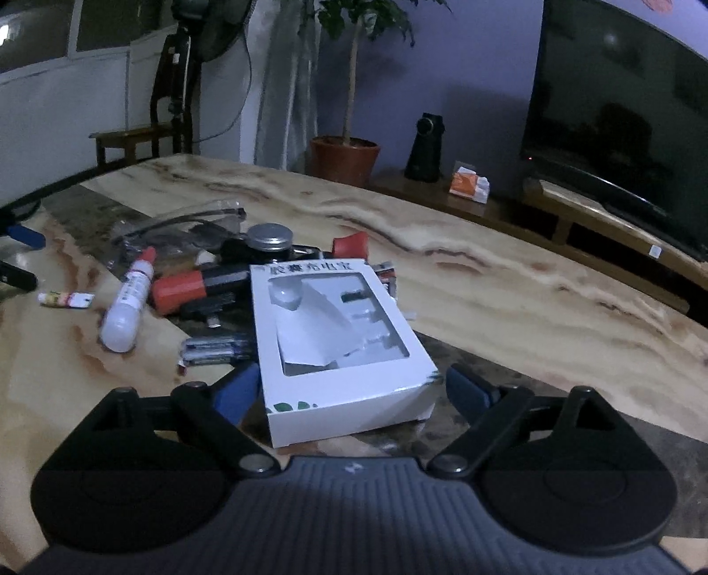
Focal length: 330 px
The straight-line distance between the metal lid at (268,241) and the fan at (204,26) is 1.193 meters.
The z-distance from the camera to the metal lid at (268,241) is 0.249 meters.
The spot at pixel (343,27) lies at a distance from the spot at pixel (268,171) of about 0.867 meters.
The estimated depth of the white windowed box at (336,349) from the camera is 0.161 meters.
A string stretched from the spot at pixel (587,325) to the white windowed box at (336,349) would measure 0.265 meters.
